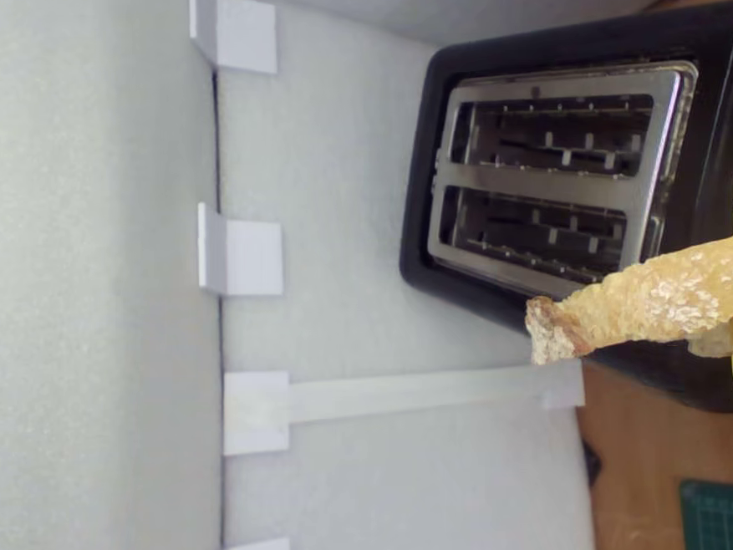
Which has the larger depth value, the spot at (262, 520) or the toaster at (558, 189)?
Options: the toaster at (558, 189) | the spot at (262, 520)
the spot at (262, 520)
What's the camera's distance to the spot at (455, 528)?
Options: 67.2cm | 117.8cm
67.2cm
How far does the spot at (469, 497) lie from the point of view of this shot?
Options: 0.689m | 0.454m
0.689m
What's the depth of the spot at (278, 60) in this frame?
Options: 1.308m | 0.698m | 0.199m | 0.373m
0.698m
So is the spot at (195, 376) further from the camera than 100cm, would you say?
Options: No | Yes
No
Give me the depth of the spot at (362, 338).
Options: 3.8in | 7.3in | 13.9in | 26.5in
26.5in
